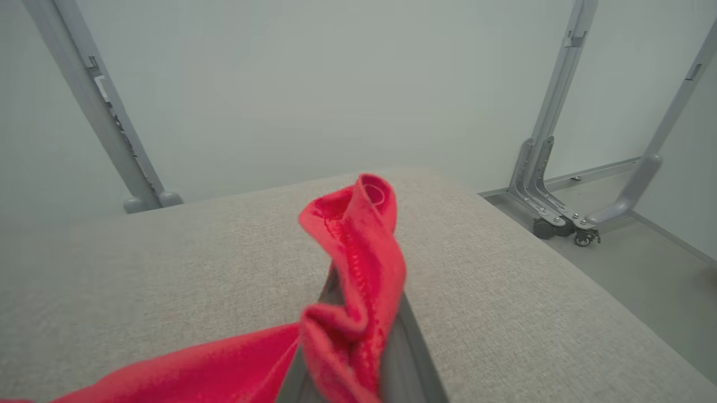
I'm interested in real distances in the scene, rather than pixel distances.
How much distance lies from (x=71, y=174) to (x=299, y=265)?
59.0 cm

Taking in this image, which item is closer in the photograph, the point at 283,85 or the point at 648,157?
the point at 283,85

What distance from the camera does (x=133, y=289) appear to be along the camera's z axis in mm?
201

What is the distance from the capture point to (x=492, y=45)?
1.950 feet

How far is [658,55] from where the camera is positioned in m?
0.707

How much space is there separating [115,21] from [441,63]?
0.587 m

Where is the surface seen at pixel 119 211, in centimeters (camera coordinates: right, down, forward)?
(-50.3, -2.6, 57.0)

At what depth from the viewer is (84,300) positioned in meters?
0.192

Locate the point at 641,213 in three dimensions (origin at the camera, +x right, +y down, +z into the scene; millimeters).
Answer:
(754, -29, 707)

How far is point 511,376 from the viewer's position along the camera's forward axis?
155 mm

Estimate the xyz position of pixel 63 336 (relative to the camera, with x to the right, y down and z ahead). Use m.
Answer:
(-0.189, 0.072, 0.168)

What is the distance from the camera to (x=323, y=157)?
63.8 centimetres

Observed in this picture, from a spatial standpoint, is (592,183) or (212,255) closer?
(212,255)

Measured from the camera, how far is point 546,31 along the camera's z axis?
0.607 meters

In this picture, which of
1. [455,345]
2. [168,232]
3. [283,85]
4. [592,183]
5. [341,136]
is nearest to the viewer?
[455,345]

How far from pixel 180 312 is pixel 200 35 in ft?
1.592

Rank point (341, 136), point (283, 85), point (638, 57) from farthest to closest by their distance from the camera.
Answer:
point (638, 57) → point (341, 136) → point (283, 85)

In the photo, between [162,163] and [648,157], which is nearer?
[162,163]

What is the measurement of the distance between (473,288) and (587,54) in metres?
0.806

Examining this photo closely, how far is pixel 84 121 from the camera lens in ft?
1.543

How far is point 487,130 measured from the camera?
71.9 centimetres

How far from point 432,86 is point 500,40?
0.176 meters

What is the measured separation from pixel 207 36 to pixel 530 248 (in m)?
0.571
